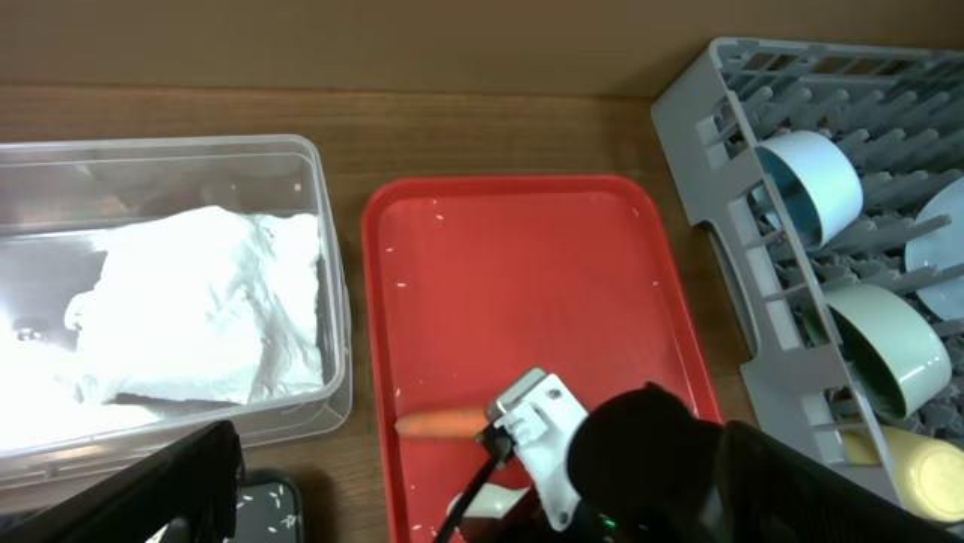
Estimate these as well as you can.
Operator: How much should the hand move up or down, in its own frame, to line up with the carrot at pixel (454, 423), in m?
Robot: Down: 0.198 metres.
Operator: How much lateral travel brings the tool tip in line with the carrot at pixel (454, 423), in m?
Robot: Left: 0.022 metres.
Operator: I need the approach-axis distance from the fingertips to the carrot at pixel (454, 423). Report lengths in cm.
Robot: 21.7 centimetres.
